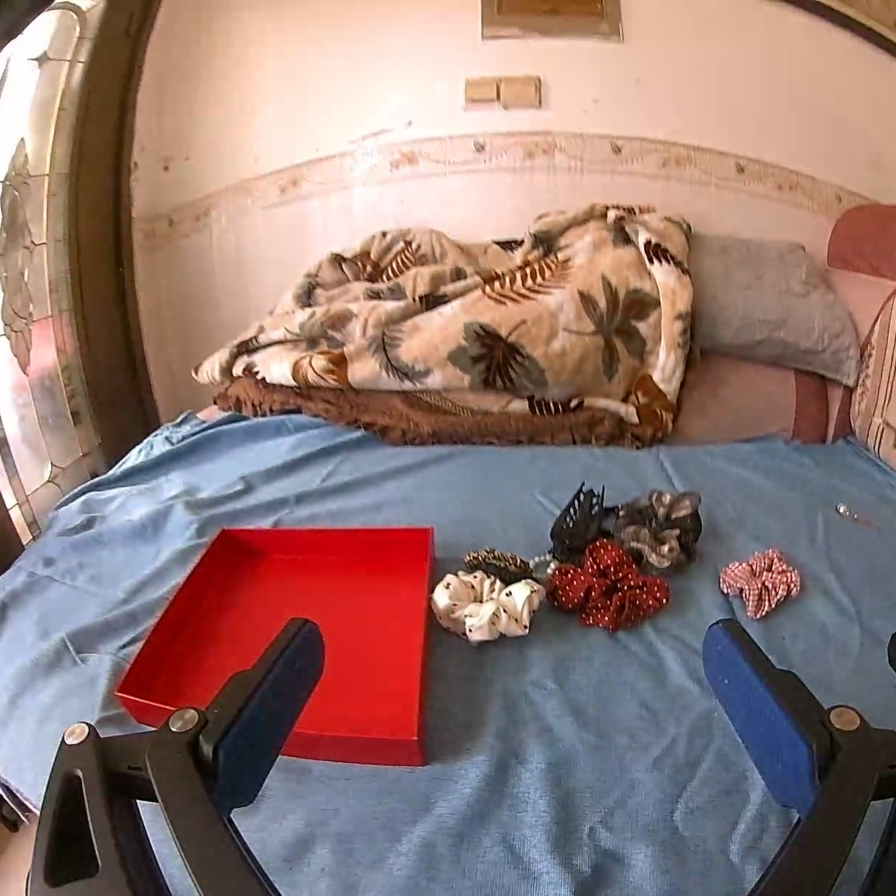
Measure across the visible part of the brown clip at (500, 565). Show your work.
True span ≈ 6.7 cm
Edge pixels: (467, 553), (537, 579)
Span in the image = √((537 - 467)² + (579 - 553)²) = 75 px
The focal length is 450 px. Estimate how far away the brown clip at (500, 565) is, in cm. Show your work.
Depth = focal length · true span / span in the image = 450 · 6.7 / 75 = 40.2 cm
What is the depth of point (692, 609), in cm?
37.6
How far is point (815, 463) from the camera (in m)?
0.626
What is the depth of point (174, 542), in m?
0.449
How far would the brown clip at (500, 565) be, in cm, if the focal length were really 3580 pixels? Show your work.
Depth = focal length · true span / span in the image = 3580 · 6.7 / 75 = 319.8 cm
